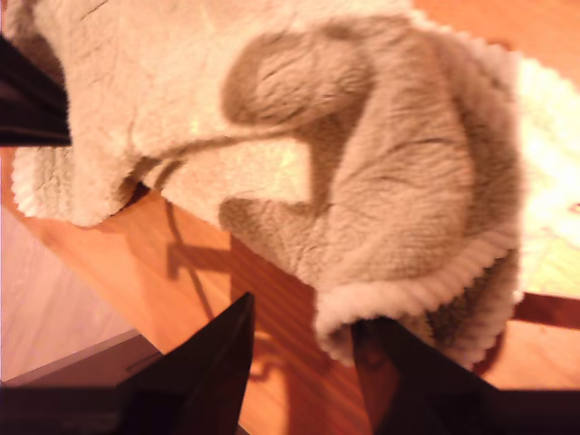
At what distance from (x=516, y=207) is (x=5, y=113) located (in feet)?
0.666

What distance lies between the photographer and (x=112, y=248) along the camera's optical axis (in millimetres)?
217

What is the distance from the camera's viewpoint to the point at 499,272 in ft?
0.447

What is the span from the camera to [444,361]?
89 millimetres

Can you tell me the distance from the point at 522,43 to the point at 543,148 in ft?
0.118

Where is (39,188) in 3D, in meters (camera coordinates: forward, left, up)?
(0.214, 0.132, 0.015)

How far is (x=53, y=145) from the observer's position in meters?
0.199

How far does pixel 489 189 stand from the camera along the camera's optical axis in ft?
0.438

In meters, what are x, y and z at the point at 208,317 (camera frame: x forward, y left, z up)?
(0.200, 0.042, -0.049)

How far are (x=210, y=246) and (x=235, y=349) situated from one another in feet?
0.317

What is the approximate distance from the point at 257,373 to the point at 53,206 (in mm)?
134

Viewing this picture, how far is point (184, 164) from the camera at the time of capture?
0.173m

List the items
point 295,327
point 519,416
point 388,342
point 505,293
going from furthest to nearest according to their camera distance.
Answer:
point 295,327 → point 505,293 → point 388,342 → point 519,416

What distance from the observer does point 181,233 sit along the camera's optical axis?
0.200 metres

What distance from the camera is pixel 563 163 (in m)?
0.130

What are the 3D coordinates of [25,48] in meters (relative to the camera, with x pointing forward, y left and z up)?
(0.191, 0.125, 0.078)

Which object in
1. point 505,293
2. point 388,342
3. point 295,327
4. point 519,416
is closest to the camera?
point 519,416

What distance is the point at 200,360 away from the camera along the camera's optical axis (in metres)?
0.089

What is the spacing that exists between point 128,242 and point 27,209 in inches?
2.23

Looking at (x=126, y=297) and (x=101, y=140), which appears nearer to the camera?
(x=101, y=140)

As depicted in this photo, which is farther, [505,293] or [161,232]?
[161,232]
